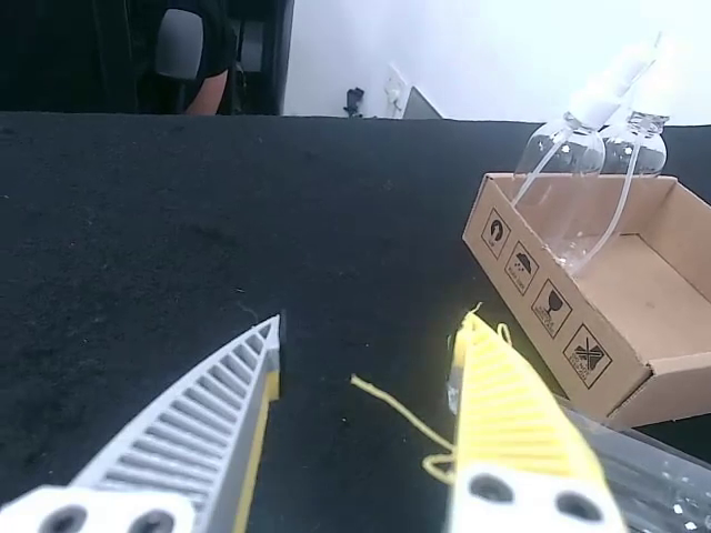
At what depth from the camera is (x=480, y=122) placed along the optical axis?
552mm

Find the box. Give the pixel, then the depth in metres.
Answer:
[556, 312], 0.264 metres

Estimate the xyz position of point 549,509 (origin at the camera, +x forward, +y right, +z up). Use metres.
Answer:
(0.071, 0.029, -0.035)

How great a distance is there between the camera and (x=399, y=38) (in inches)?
56.64

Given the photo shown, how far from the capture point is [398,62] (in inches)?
57.97

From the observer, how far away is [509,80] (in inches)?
41.99

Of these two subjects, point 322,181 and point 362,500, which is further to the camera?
point 322,181

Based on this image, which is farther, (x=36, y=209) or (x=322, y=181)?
(x=322, y=181)

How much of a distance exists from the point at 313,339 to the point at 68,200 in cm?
19.6

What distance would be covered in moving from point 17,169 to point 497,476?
1.275ft

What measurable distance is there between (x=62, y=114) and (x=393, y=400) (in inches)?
14.39

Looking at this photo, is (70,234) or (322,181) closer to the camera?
(70,234)

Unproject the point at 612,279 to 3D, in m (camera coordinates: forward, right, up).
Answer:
(0.344, 0.185, -0.014)

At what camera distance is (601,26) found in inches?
33.43

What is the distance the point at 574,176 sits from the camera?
302 mm

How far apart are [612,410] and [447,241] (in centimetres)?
16.2

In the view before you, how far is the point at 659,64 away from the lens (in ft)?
0.849

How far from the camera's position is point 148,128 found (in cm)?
43.1
